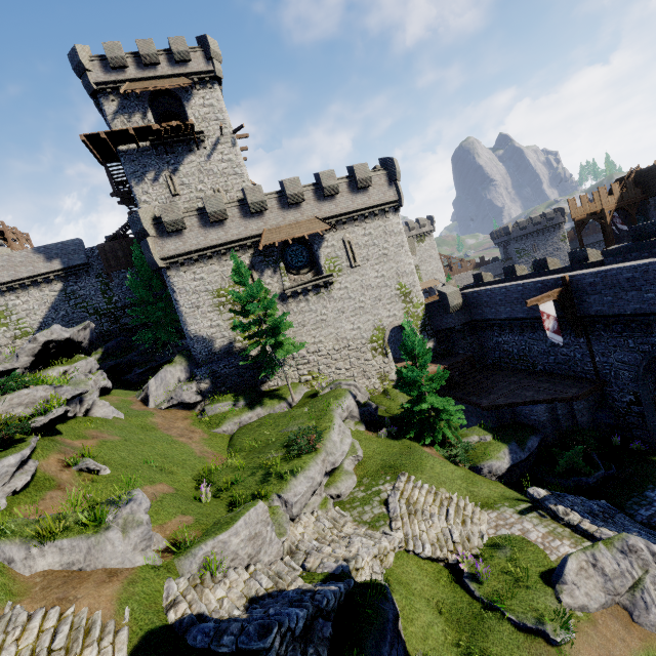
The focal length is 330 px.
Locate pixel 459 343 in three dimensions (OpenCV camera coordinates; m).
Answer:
(11.84, 1.43, 29.48)

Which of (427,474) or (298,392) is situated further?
(298,392)

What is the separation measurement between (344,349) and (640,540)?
62.7 ft

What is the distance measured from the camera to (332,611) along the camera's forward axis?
796cm

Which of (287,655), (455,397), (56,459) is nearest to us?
(287,655)

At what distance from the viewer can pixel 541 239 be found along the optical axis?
66.6 metres

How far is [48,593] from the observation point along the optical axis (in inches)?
285

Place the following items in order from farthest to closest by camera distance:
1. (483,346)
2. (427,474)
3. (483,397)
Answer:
(483,346) > (483,397) > (427,474)

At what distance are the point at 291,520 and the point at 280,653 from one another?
7149mm

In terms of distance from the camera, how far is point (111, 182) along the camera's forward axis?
28.7 meters

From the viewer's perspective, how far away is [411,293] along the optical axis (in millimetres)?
28906

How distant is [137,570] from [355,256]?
77.3 ft

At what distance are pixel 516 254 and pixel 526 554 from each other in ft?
225

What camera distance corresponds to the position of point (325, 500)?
15.1 m

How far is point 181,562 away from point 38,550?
333cm

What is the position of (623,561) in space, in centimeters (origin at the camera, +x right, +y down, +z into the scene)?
(945, 745, 1048)

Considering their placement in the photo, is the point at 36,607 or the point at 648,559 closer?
the point at 36,607

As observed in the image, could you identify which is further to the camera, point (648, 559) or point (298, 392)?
point (298, 392)

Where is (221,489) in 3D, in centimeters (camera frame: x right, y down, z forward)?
(-454, 691, 1404)

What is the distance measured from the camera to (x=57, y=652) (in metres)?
6.14

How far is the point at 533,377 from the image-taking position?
2409 cm

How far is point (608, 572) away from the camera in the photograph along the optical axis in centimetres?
1038

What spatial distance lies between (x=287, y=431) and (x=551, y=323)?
1666cm
